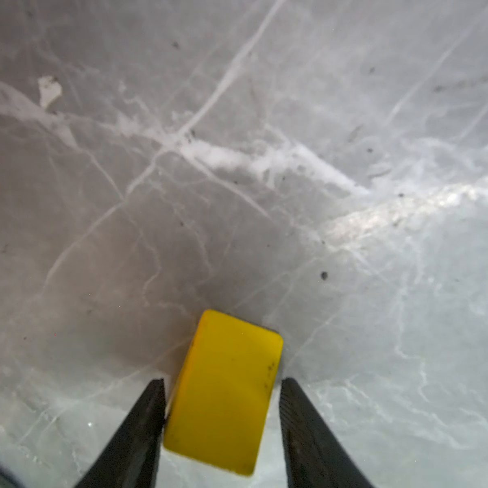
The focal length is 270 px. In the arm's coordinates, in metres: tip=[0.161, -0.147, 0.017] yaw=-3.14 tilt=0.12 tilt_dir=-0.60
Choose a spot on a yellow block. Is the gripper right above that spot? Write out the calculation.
Yellow block: pixel (220, 402)
Spot straight below the gripper: (220, 398)
Error right in the image ~ 0.001 m
Error up in the image ~ 0.007 m
Image right, in the arm's axes = (cos(yaw), sin(yaw)) = (cos(-3.14), sin(-3.14)) = (-1.000, -0.002)
Image up, in the arm's axes = (-sin(yaw), cos(yaw)) = (0.002, -1.000)
Move = error right * image right + error up * image up = 0.001 * (-1.000, -0.002) + 0.007 * (0.002, -1.000) = (-0.001, -0.007) m
Goal = tip + move = (0.161, -0.147) + (-0.001, -0.007) = (0.160, -0.154) m
Distance to move = sqrt((-0.001)**2 + (-0.007)**2) = 0.007 m
Lined up (within 0.02 m)? 0.007 < 0.02, so yes
